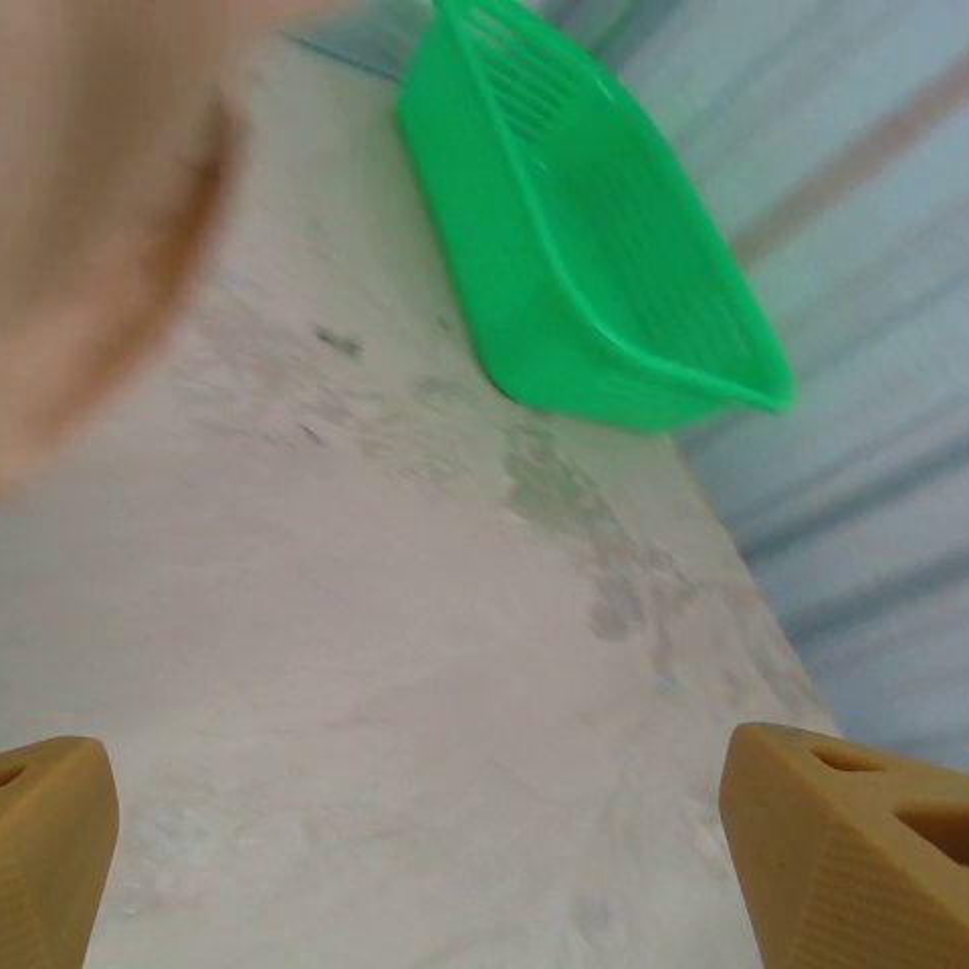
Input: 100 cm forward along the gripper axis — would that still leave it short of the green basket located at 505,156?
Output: no
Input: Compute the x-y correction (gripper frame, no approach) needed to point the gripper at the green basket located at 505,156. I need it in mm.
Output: 55 mm right and 40 mm up
